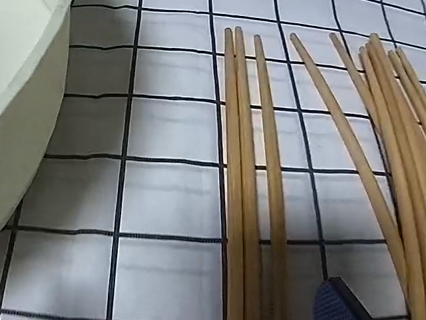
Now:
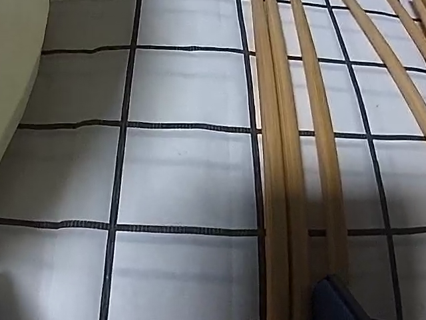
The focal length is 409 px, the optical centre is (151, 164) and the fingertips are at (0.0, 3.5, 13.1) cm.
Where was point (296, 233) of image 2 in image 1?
[249, 242]
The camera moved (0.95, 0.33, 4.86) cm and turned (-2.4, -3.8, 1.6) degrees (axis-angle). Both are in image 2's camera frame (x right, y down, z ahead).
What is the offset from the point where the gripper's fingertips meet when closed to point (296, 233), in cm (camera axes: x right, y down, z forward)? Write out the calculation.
Same point in image 1: (249, 242)
Lens distortion: too large to triangulate
Depth by eye: about 12.4 cm
Right of the camera: about 4.6 cm
Down from the camera: about 2.2 cm
Offset = (right, down, depth) - fingertips = (4.6, 2.2, 12.4) - (0.0, 3.5, 13.1) = (4.6, -1.3, -0.7) cm
Between the fingers? maybe
